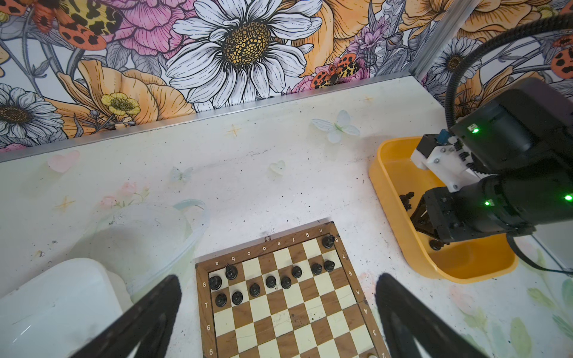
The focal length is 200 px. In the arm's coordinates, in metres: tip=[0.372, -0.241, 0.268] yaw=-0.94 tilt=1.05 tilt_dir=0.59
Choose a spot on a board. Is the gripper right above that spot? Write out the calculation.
Board: at (311, 319)
Spot straight below the gripper: (265, 305)
Offset right in the image ≈ 0.066 m
Offset up in the image ≈ -0.017 m
Image right, in the arm's axes = (cos(yaw), sin(yaw)) = (cos(-0.94), sin(-0.94)) = (0.590, -0.808)
Image up, in the arm's axes = (-sin(yaw), cos(yaw)) = (0.808, 0.590)
Move = offset right · image right + offset up · image up = 0.066 · (0.590, -0.808) + (-0.017) · (0.808, 0.590) = (0.025, -0.063) m
Target = tip + move = (0.372, -0.241) + (0.025, -0.063) = (0.397, -0.304) m
Length of the move = √(0.025² + (-0.063)²) = 0.068 m
Lined up (within 0.02 m)? 0.068 ≥ 0.02, so no
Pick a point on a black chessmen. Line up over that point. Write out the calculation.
Black chessmen: at (215, 281)
Spot straight below the gripper: (265, 305)
Offset right in the image ≈ -0.073 m
Offset up in the image ≈ 0.029 m
Image right, in the arm's axes = (cos(yaw), sin(yaw)) = (cos(-0.94), sin(-0.94)) = (0.590, -0.808)
Image up, in the arm's axes = (-sin(yaw), cos(yaw)) = (0.808, 0.590)
Move = offset right · image right + offset up · image up = -0.073 · (0.590, -0.808) + 0.029 · (0.808, 0.590) = (-0.020, 0.076) m
Target = tip + move = (0.372, -0.241) + (-0.020, 0.076) = (0.352, -0.165) m
Length of the move = √((-0.020)² + 0.076²) = 0.079 m
Lined up to begin with (within 0.02 m)? 0.079 ≥ 0.02, so no
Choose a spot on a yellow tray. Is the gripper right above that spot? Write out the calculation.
Yellow tray: at (470, 261)
Spot straight below the gripper: (265, 305)
Offset right in the image ≈ 0.358 m
Offset up in the image ≈ 0.058 m
Image right, in the arm's axes = (cos(yaw), sin(yaw)) = (cos(-0.94), sin(-0.94)) = (0.590, -0.808)
Image up, in the arm's axes = (-sin(yaw), cos(yaw)) = (0.808, 0.590)
Move = offset right · image right + offset up · image up = 0.358 · (0.590, -0.808) + 0.058 · (0.808, 0.590) = (0.258, -0.255) m
Target = tip + move = (0.372, -0.241) + (0.258, -0.255) = (0.630, -0.496) m
Length of the move = √(0.258² + (-0.255)²) = 0.363 m
Lined up (within 0.02 m)? 0.363 ≥ 0.02, so no
